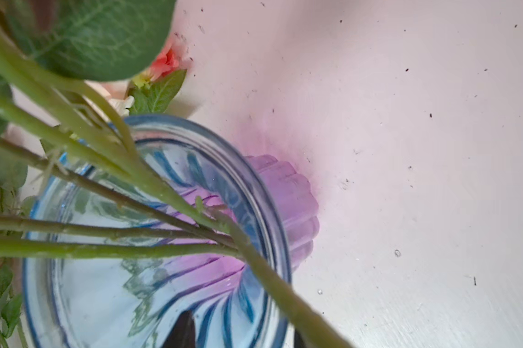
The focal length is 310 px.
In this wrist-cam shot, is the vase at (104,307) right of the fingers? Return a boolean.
false
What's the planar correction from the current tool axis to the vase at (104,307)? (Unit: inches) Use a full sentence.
In the tool frame, pointing the fingers straight at the vase at (104,307) calls for a shift of 2.1 in to the left and 0.9 in down.
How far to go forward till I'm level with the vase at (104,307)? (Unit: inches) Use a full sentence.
Moving straight along its axis, the tool tip reaches the level of the vase at (104,307) after 1.0 in.
